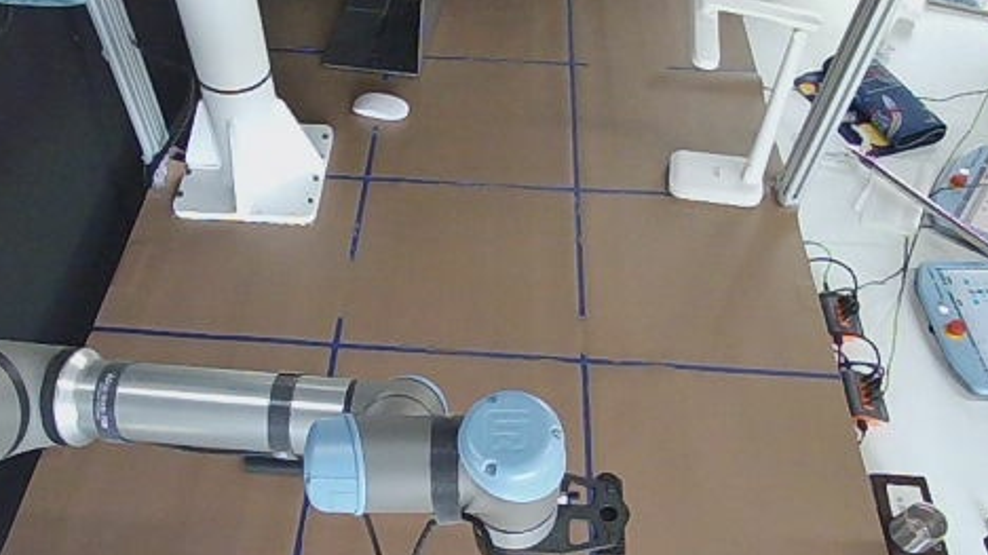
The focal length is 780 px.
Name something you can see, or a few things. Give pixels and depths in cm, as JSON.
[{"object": "grey laptop", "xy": [381, 34], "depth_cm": 174.7}, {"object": "white computer mouse", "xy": [378, 106], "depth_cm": 157.7}, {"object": "white pedestal column", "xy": [250, 157], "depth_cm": 137.8}, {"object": "white desk lamp", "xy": [699, 176], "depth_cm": 145.6}, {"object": "dark blue pencil pouch", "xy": [885, 112], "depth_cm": 172.0}]
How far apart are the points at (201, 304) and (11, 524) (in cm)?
44.1
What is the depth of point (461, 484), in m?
0.563
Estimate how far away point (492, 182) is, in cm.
148.0
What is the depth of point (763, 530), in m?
1.075
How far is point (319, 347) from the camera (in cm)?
125.3
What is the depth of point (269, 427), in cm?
70.4
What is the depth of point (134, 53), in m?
1.283
